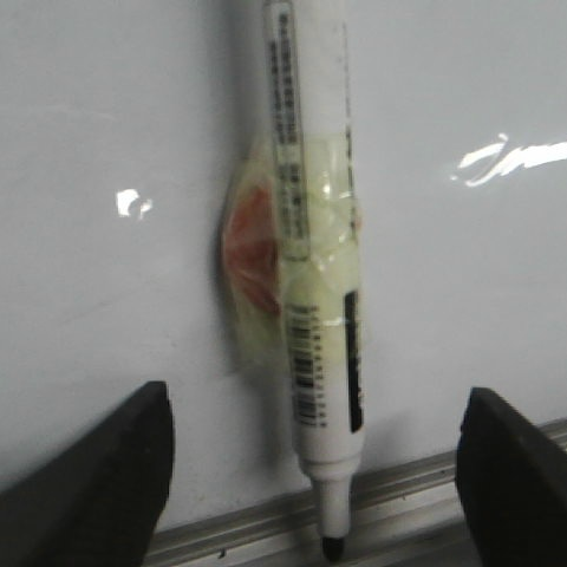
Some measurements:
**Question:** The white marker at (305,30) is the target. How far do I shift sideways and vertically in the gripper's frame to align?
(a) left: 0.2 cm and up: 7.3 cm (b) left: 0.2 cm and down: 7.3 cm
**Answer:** a

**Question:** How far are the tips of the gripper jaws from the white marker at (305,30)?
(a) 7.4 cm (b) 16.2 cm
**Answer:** a

